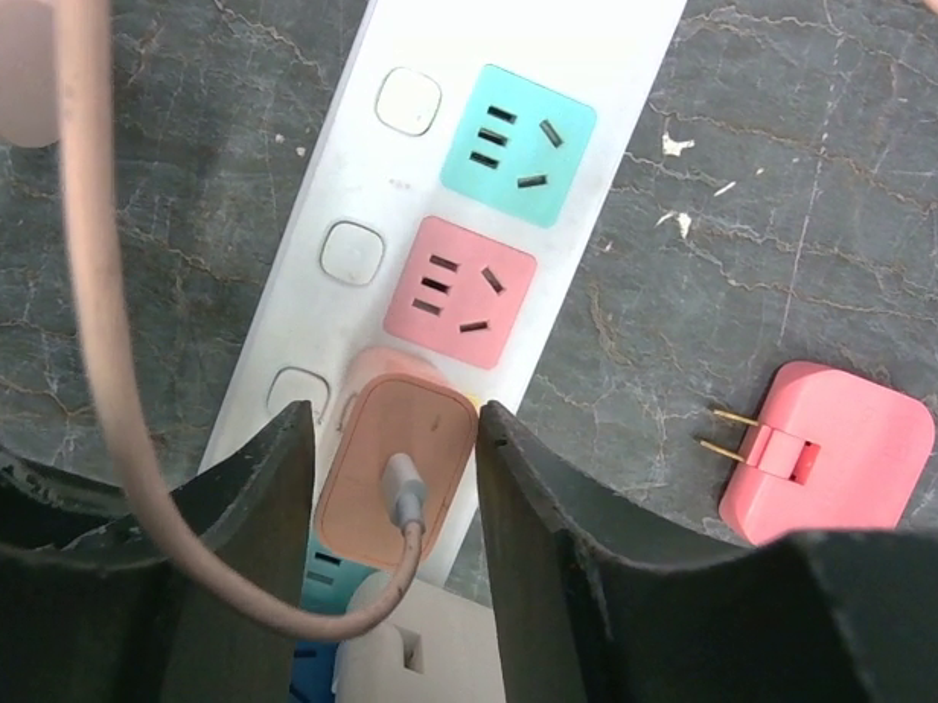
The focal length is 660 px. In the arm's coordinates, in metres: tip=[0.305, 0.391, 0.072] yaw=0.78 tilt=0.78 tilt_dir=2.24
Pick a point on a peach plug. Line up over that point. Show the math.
Peach plug: pixel (384, 483)
Spot straight below the gripper: (394, 413)
Gap right in the picture ~ -0.003 m
Gap up in the picture ~ -0.012 m
Picture right, in the arm's axes = (cos(yaw), sin(yaw)) = (cos(0.78), sin(0.78)) = (0.711, 0.703)
Picture up, in the arm's axes = (-sin(yaw), cos(yaw)) = (-0.703, 0.711)
Move = gap right * picture right + gap up * picture up = -0.003 * (0.711, 0.703) + (-0.012) * (-0.703, 0.711) = (0.006, -0.011) m
Target = tip + move = (0.305, 0.391) + (0.006, -0.011) = (0.311, 0.380) m
Length of the move = sqrt(0.006**2 + (-0.011)**2) = 0.013 m
Lined up to begin with (within 0.02 m)? 0.013 < 0.02, so yes
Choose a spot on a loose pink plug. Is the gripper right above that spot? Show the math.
Loose pink plug: pixel (833, 452)
Spot straight below the gripper: (394, 413)
Gap right in the picture ~ 0.149 m
Gap up in the picture ~ -0.027 m
Picture right, in the arm's axes = (cos(yaw), sin(yaw)) = (cos(0.78), sin(0.78)) = (0.711, 0.703)
Picture up, in the arm's axes = (-sin(yaw), cos(yaw)) = (-0.703, 0.711)
Move = gap right * picture right + gap up * picture up = 0.149 * (0.711, 0.703) + (-0.027) * (-0.703, 0.711) = (0.125, 0.086) m
Target = tip + move = (0.305, 0.391) + (0.125, 0.086) = (0.430, 0.477) m
Length of the move = sqrt(0.125**2 + 0.086**2) = 0.152 m
Lined up (within 0.02 m)? 0.152 >= 0.02, so no
